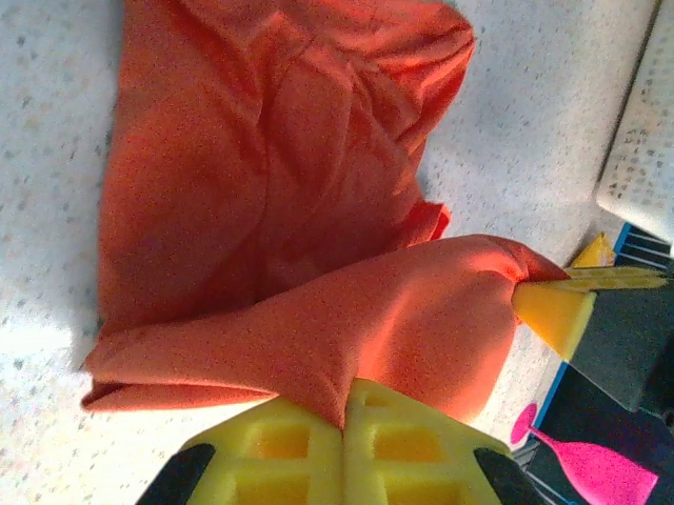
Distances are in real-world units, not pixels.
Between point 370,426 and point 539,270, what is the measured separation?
16.6 cm

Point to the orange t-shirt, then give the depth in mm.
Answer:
(263,210), 219 mm

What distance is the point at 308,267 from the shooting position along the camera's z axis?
0.795 ft

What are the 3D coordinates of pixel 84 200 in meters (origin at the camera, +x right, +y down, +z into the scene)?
(-0.106, -0.022, 0.171)

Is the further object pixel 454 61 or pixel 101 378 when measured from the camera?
pixel 454 61

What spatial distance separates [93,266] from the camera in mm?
181

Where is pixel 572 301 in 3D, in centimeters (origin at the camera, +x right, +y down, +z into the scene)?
(10.6, 2.2, 18.3)

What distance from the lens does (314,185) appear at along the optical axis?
231mm

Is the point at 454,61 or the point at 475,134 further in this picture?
the point at 475,134

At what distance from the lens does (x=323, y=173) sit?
0.23m

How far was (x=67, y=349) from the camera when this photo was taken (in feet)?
0.61

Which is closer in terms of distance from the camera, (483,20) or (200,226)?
(200,226)

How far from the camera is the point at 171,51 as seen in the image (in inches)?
6.60

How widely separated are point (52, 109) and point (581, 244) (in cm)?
58.9

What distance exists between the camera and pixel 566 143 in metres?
0.42

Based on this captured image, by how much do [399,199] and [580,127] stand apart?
0.28 m

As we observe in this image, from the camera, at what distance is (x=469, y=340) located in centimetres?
16.1

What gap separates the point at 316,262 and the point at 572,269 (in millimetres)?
142
